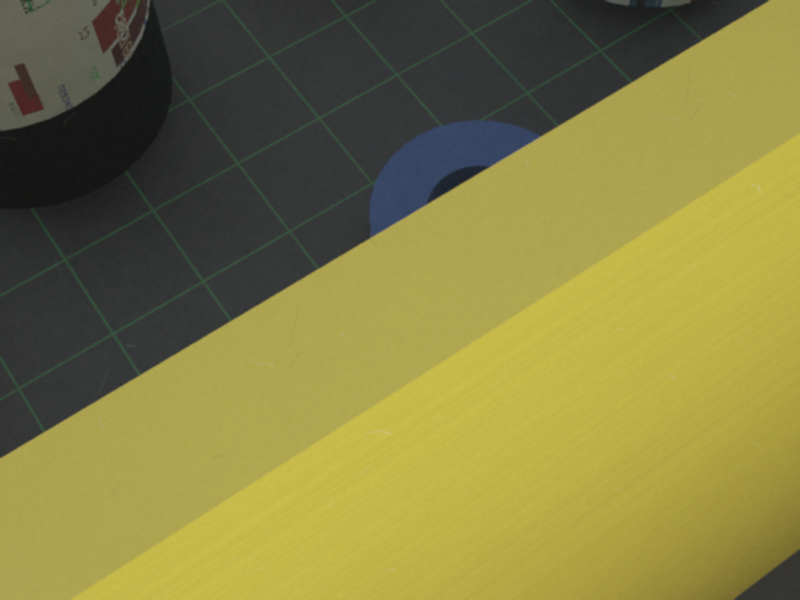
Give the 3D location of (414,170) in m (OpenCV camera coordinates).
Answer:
(0.004, -0.038, 0.354)

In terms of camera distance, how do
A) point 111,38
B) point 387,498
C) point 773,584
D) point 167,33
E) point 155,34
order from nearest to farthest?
point 387,498 → point 111,38 → point 155,34 → point 167,33 → point 773,584

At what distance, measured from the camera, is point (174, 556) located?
0.15 meters

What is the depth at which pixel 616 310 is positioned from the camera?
0.18m

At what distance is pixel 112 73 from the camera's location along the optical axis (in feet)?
1.13

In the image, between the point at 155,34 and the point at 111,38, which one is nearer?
the point at 111,38

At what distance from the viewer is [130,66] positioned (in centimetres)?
35.1

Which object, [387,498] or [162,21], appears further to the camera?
[162,21]

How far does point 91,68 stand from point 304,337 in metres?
0.21

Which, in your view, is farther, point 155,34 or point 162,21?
point 162,21

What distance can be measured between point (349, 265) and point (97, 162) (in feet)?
0.75

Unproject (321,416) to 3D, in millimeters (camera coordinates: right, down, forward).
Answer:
(-10, 14, 148)

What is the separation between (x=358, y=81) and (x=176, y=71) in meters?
0.06

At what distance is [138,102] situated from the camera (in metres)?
0.36

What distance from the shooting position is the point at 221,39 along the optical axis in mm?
402

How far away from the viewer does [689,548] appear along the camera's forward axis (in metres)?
0.48

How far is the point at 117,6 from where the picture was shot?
0.33 metres

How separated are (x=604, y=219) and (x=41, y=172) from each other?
239 mm

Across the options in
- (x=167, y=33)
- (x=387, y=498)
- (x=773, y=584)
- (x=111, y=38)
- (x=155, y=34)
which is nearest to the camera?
(x=387, y=498)

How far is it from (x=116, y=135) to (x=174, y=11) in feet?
0.22

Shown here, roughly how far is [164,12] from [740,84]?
0.28 metres

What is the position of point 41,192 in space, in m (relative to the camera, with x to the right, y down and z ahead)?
(-0.108, -0.032, 0.365)

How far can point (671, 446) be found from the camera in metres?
0.29
